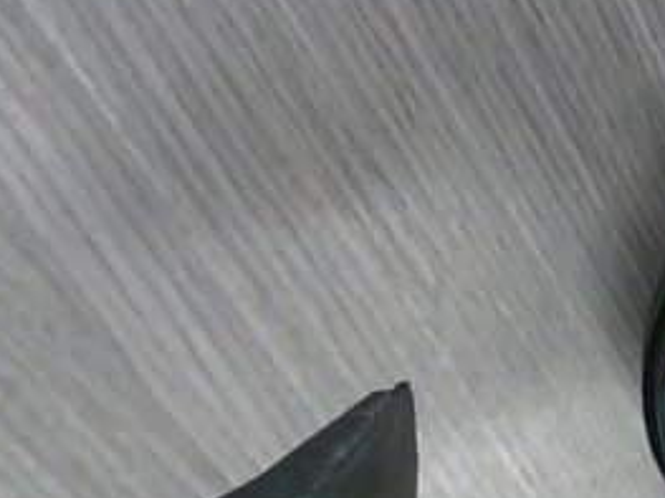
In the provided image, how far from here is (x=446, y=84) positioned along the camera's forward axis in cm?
17.5

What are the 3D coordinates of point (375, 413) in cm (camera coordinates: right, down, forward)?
(0.6, 2.1, 14.1)

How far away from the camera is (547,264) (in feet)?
0.60

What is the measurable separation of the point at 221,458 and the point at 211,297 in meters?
0.03

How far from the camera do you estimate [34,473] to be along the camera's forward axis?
0.653 feet

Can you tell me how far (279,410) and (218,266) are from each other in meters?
0.03

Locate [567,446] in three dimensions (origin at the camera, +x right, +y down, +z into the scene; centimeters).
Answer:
(4.3, 3.6, 19.6)

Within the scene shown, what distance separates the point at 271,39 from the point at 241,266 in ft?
0.12

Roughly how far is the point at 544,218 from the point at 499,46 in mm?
30

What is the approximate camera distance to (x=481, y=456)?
197 mm

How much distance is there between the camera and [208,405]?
0.19 metres

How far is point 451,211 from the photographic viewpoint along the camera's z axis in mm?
181

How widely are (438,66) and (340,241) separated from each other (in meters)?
0.03

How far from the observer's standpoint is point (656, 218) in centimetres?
18.1

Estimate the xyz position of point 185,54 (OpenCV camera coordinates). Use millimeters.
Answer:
(-21, -29, 174)

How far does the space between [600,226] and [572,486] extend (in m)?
0.05

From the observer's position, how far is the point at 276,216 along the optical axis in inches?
7.18

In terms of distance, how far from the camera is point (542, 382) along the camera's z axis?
192 millimetres
